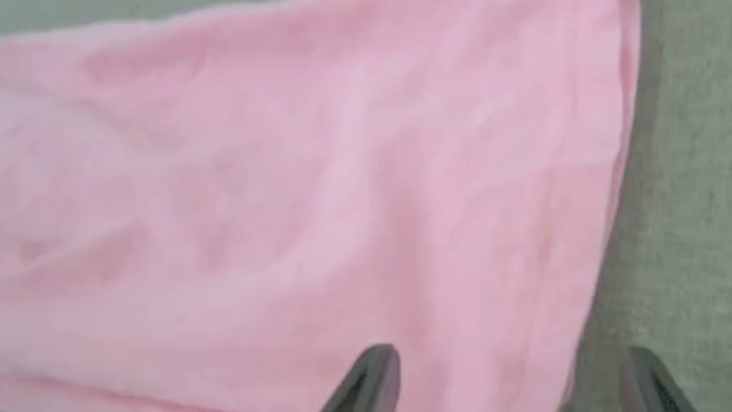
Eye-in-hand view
**Question:** I'd like the distance from the camera to the leg hem near (558, 309). I need it in millimetres.
**Answer:** About 117 mm.

**Question:** Identify whichever of the surface at (96, 11) and the surface at (697, 146) lies farther from the camera.
**Answer:** The surface at (96, 11).

**Question:** What is the distance between the camera and the surface at (461, 200)? I need it in millimetres.
**Answer:** About 143 mm.

**Question:** depth from camera for the surface at (526, 328)
I need it in millimetres.
**Answer:** About 119 mm.

